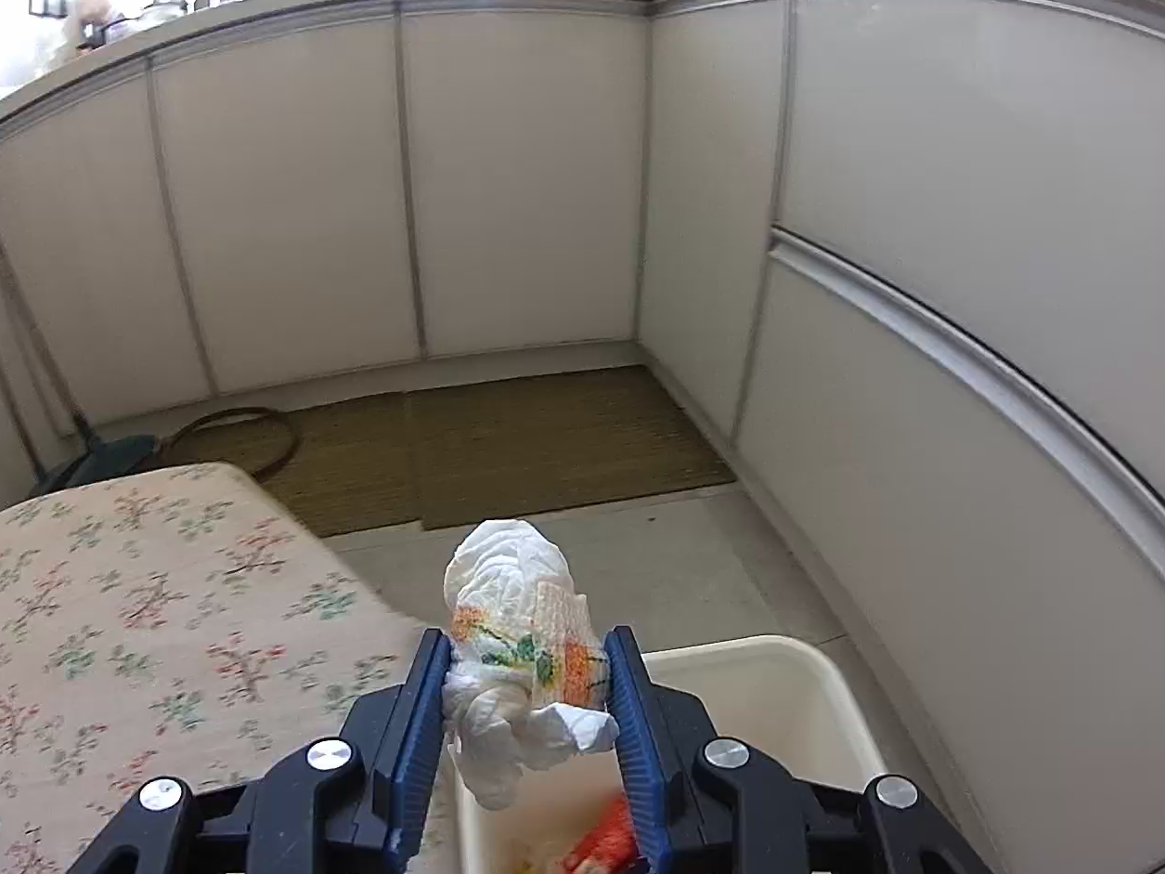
(1) Quick check: width of the crumpled white wrapper, in millimeters?
Solution: 30 millimeters
(2) Depth-wise, the brown mat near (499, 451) or the white bin: which comes first?
Solution: The white bin
(3) Depth of the orange-red packet from the viewer, in millimeters?
Solution: 384 millimeters
